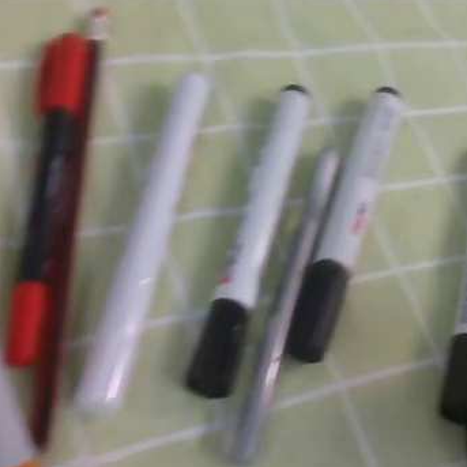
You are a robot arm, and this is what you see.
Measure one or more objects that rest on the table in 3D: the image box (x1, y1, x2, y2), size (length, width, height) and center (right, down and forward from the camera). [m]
- white pen: [185, 84, 310, 398]; [0.143, 0.017, 0.015]; [0.008, -0.002, 0.317] m
- white pen: [287, 87, 404, 362]; [0.141, 0.017, 0.016]; [0.046, -0.008, 0.335] m

